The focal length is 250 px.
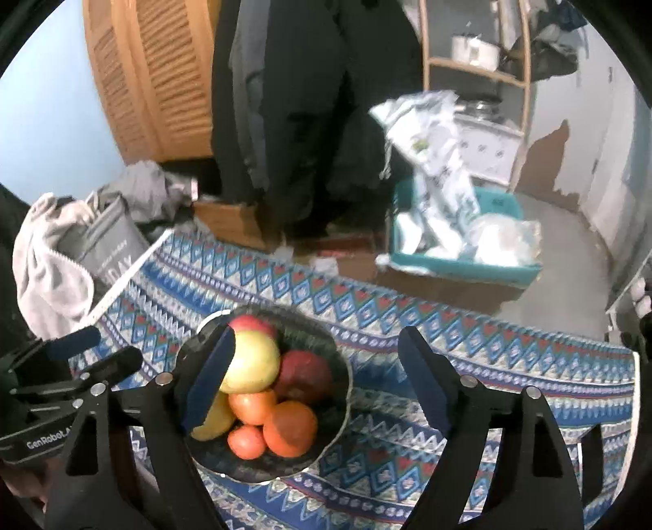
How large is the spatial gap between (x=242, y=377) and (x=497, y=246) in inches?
20.49

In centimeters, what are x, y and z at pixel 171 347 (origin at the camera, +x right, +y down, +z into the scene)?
(-24.3, 14.2, 36.0)

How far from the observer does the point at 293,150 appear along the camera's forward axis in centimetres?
47.4

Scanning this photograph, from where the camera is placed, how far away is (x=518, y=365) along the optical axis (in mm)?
252

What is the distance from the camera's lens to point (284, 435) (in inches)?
8.29

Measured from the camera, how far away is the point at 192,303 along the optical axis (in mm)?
413

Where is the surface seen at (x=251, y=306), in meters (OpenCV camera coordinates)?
(-0.090, 0.060, 0.345)

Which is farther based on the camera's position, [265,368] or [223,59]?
[223,59]

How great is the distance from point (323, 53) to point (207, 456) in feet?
2.210

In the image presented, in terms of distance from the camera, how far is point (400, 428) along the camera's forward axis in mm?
228

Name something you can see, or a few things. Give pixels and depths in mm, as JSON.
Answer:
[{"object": "yellow apple", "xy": [255, 361], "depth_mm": 225}, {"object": "bowl", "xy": [338, 363], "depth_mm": 273}]

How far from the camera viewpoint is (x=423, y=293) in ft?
1.650

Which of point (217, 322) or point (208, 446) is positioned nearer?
point (208, 446)

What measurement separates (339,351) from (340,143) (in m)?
0.458

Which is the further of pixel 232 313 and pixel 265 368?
pixel 232 313

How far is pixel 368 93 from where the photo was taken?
0.417m

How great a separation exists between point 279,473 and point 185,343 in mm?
217

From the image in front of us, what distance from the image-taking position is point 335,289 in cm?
38.2
